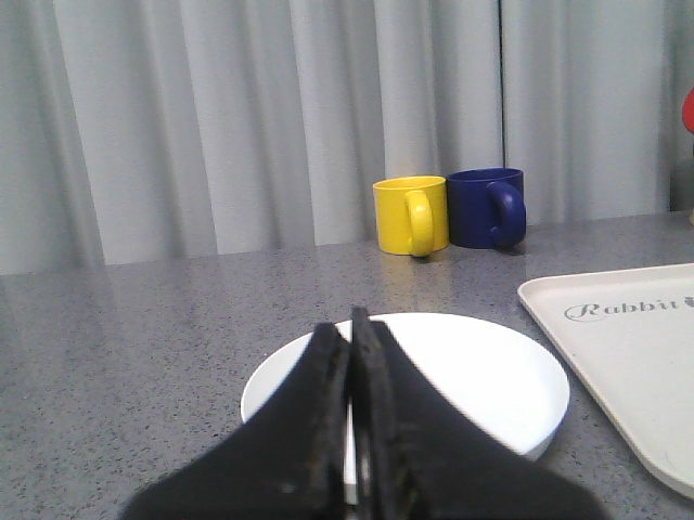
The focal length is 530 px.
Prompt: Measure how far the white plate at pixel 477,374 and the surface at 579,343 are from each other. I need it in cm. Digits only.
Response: 8.2

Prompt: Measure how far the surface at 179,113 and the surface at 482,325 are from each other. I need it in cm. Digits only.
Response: 50.9

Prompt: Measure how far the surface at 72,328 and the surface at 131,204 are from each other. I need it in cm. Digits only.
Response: 24.8

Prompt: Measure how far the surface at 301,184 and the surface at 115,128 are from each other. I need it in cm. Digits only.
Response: 25.2

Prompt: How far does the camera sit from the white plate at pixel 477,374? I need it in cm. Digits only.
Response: 34.1

